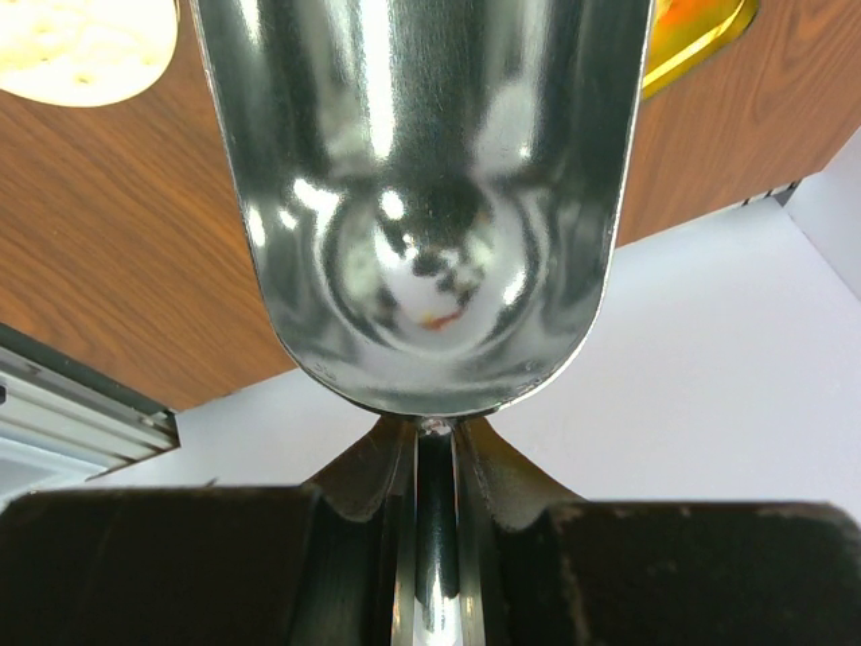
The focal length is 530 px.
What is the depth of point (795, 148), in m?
0.488
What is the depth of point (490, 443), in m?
0.099
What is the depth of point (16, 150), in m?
0.232
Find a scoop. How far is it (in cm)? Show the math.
Position in the image: (428, 151)
Endpoints: (241, 208), (619, 208)
Apparent size = 619 − 241 = 378 px
Real size ≈ 6.0 cm
Depth = focal length × real size ÷ apparent size = 530 × 6.0 ÷ 378 = 8.4 cm
